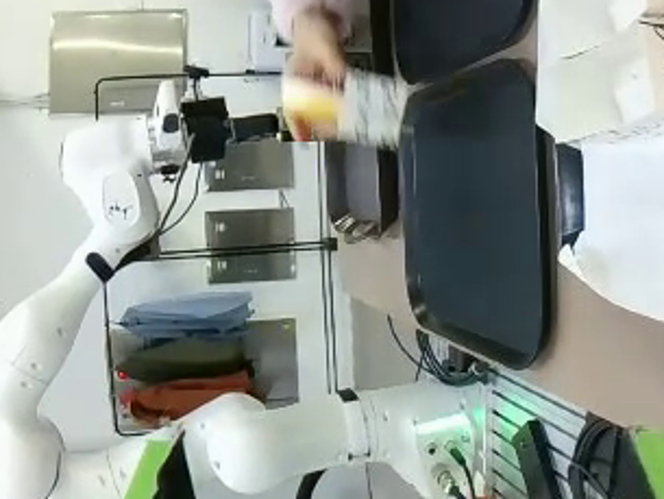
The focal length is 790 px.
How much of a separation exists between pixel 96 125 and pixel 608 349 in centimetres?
78.3

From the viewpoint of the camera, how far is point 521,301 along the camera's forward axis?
667mm

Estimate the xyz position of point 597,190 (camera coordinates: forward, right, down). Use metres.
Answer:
(0.510, 0.179, -0.039)

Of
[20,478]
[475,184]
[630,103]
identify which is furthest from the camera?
[20,478]

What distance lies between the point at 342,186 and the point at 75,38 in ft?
11.23

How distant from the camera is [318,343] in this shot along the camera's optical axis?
14.793 ft

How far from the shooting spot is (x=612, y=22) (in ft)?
1.41

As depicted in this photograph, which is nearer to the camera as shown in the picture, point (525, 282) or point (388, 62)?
point (525, 282)

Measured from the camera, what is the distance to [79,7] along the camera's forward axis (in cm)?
414.1

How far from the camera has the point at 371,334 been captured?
413.2 cm

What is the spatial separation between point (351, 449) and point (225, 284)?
3297 mm

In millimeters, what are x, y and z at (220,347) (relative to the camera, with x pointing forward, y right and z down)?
(4340, -620, 545)

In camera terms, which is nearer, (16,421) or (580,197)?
(580,197)

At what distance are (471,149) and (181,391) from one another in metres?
3.77

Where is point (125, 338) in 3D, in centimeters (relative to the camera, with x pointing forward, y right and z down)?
(425.2, -114.7, 49.5)

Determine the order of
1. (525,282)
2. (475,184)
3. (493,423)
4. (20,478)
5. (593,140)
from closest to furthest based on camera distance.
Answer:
1. (593,140)
2. (525,282)
3. (475,184)
4. (20,478)
5. (493,423)

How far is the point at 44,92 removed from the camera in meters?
4.12

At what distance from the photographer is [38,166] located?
412.5 cm

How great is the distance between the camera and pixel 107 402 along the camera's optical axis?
4244 mm

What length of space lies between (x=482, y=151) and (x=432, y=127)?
0.13 m

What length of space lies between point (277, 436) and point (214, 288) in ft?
10.93

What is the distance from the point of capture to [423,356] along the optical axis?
120.3 centimetres

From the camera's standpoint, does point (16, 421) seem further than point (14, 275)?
No
